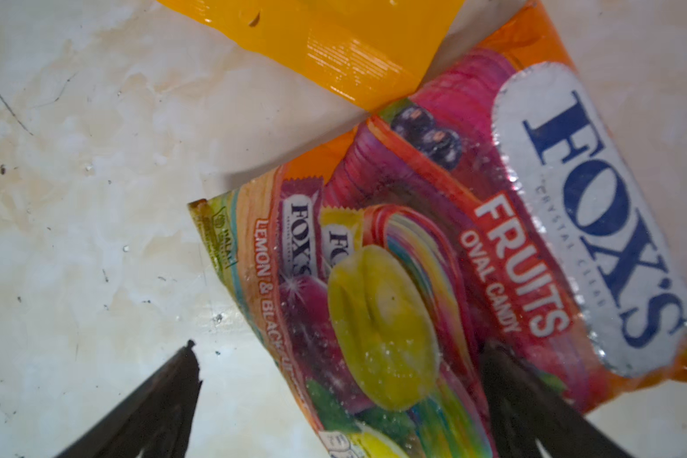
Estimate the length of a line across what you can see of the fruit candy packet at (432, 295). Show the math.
True size ≈ 12.6 cm
Opposite edges: (283, 375), (637, 187)
Size in pixels = √((637 - 283)² + (375 - 187)²) = 401 px
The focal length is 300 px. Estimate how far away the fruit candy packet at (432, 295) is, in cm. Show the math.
Distance from the camera = focal length × true size / size in pixels = 300 × 12.6 / 401 = 9.4 cm
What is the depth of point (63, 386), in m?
0.15
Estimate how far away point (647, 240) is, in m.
0.09
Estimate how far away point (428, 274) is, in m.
0.09
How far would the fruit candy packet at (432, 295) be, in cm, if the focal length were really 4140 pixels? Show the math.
Distance from the camera = focal length × true size / size in pixels = 4140 × 12.6 / 401 = 130.1 cm
